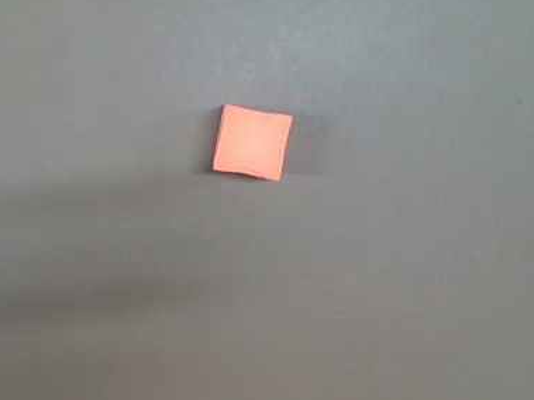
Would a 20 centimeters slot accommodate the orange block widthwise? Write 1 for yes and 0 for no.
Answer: 1
